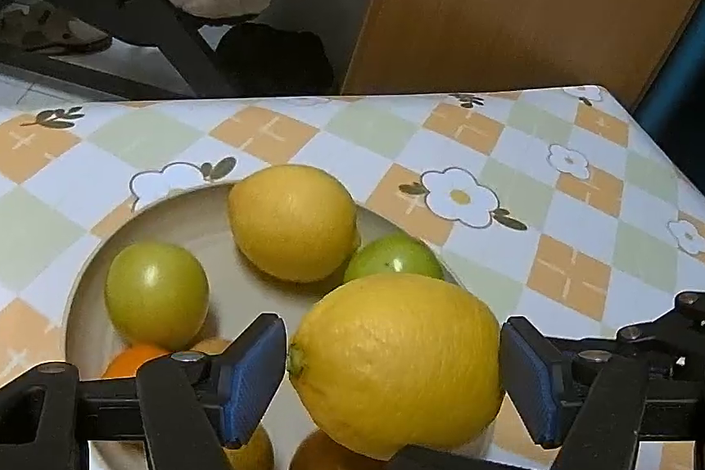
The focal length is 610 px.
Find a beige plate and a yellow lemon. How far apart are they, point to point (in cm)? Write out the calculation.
Beige plate: pixel (193, 219), depth ~ 30.1 cm
Yellow lemon: pixel (394, 359), depth ~ 15.0 cm
Difference in the image plane ~ 10.4 cm
Depth difference = 30.1 - 15.0 = 15.1 cm
Total distance = sqrt(difference in the image plane**2 + depth difference**2) = sqrt(10.4**2 + 15.1**2) = 18.3 cm
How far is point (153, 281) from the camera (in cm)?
23.7
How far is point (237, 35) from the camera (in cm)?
121.1
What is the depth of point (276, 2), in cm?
125.0
